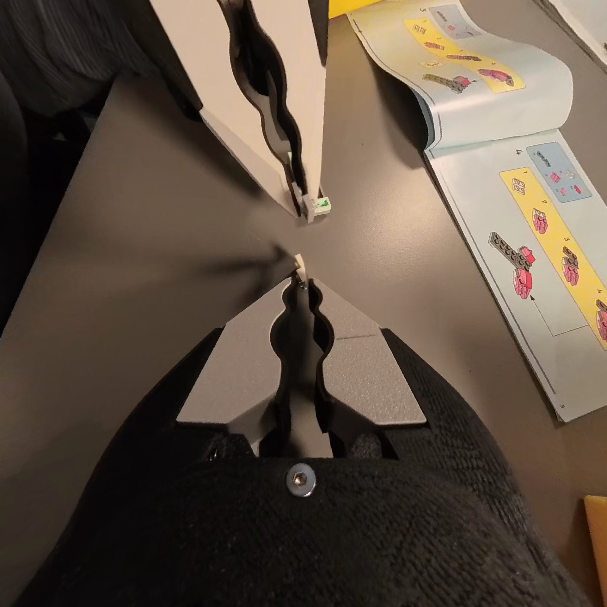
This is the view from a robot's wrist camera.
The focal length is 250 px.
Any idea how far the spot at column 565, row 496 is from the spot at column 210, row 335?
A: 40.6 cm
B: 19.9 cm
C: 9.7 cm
B
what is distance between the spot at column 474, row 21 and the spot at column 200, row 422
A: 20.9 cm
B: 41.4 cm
B
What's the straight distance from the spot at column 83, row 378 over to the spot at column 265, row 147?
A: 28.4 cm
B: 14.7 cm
B
